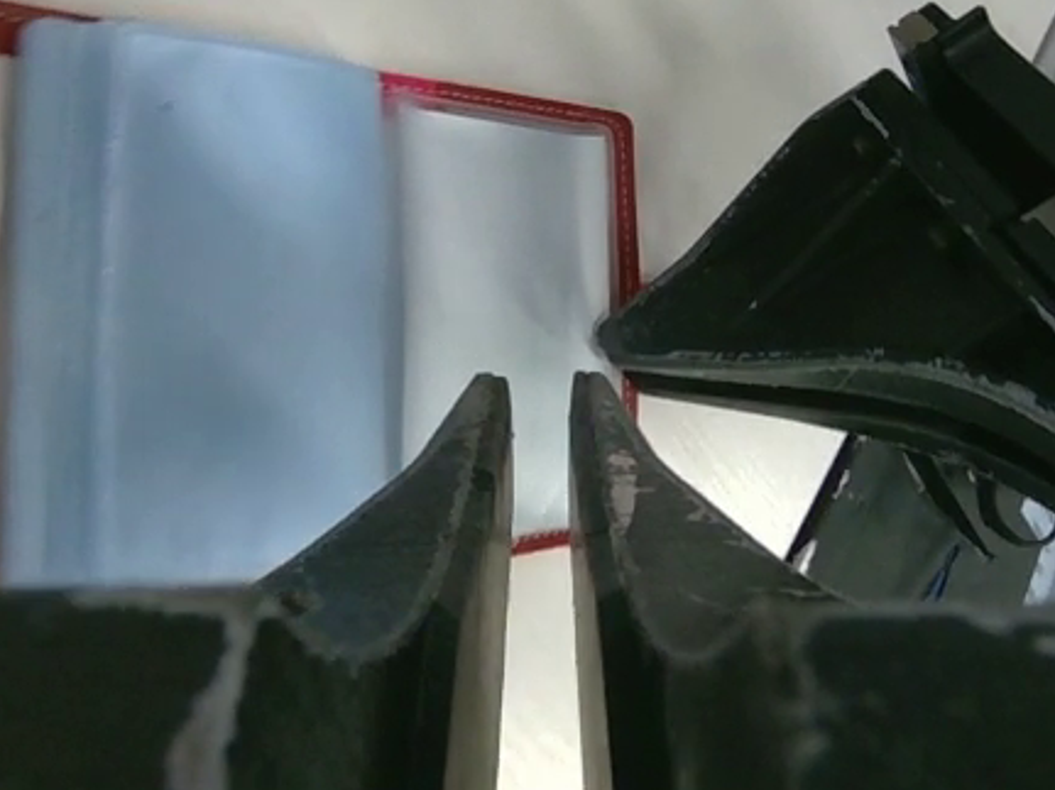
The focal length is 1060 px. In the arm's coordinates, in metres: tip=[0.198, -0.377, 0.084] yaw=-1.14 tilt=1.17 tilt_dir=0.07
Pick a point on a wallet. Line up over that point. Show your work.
Wallet: pixel (243, 236)
Where the gripper would land: (322, 406)
Gap right in the picture: about -0.018 m
Gap up in the picture: about 0.030 m
Picture right, in the arm's axes = (cos(yaw), sin(yaw)) = (cos(-1.14), sin(-1.14)) = (0.418, -0.909)
Picture up, in the arm's axes = (-sin(yaw), cos(yaw)) = (0.909, 0.418)
Move = gap right * picture right + gap up * picture up = -0.018 * (0.418, -0.909) + 0.030 * (0.909, 0.418) = (0.020, 0.029) m
Target = tip + move = (0.198, -0.377) + (0.020, 0.029) = (0.218, -0.348) m
Distance to move = sqrt(0.020^2 + 0.029^2) = 0.035 m
Lined up before moving (within 0.02 m)? 0.035 >= 0.02, so no
